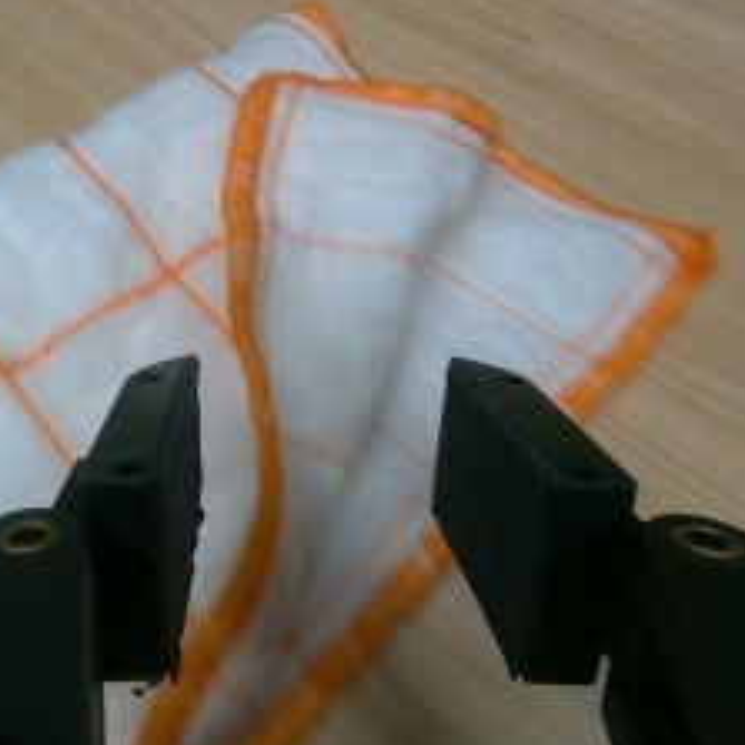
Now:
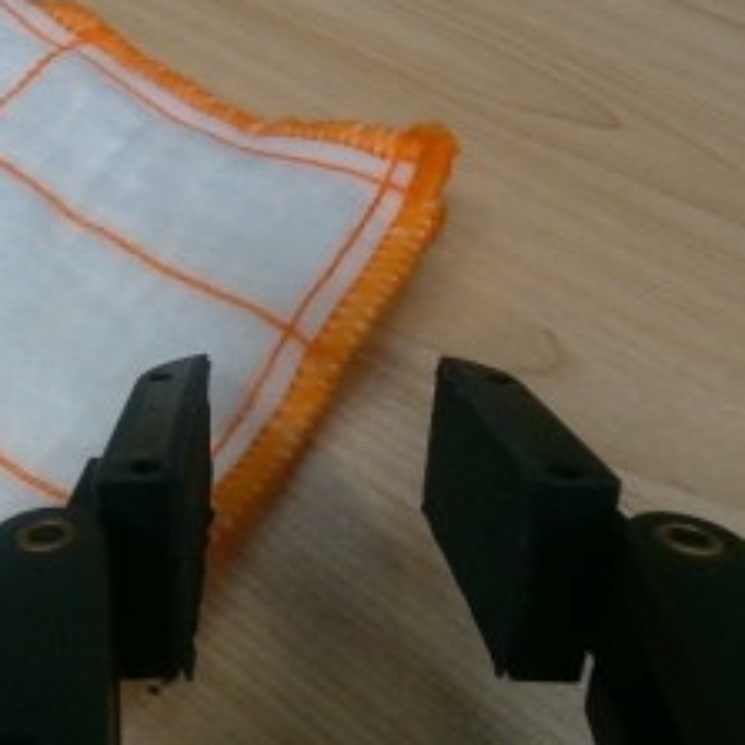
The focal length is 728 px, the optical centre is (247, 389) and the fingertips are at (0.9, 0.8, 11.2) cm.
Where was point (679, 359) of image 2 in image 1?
out of view
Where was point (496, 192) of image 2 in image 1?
out of view
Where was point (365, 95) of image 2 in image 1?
[633, 156]
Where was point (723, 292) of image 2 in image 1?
out of view
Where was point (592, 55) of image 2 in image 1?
out of view
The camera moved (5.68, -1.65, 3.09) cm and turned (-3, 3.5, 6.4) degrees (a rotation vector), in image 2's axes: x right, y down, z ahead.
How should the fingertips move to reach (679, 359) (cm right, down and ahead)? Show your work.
In image 1: out of view, so can't triangulate
Depth ≈ 13.4 cm
Right of the camera = (x − centre x) × depth ÷ focal length = (679 − 247) × 13.4 ÷ 728 = 8.0 cm
Down from the camera = (y − centre y) × depth ÷ focal length = (359 − 389) × 13.4 ÷ 728 = -0.6 cm
Offset = (right, down, depth) − fingertips = (8.0, -0.6, 13.4) − (0.9, 0.8, 11.2) = (7.1, -1.4, 2.2) cm
Is that point where the fingertips would close? no
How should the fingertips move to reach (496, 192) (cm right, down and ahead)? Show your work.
In image 1: out of view, so can't triangulate
Depth ≈ 15.3 cm
Right of the camera = (x − centre x) × depth ÷ focal length = (496 − 247) × 15.3 ÷ 728 = 5.2 cm
Down from the camera = (y − centre y) × depth ÷ focal length = (192 − 389) × 15.3 ÷ 728 = -4.1 cm
Offset = (right, down, depth) − fingertips = (5.2, -4.1, 15.3) − (0.9, 0.8, 11.2) = (4.3, -4.9, 4.1) cm
Is that point where the fingertips would close? no
